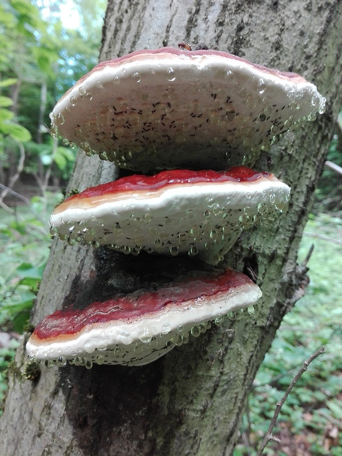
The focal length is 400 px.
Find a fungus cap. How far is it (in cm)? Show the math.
Pixel: (182, 109)
Edge pixels: (50, 115), (324, 104)
Size in pixels = √((324 − 50)² + (115 − 104)²) = 274 px
Actual size ≈ 17.6 cm
Distance from the camera = focal length × actual size ÷ size in pixels = 400 × 17.6 ÷ 274 = 25.7 cm
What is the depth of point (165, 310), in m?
0.25
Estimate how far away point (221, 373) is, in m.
0.35
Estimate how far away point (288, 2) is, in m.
0.36
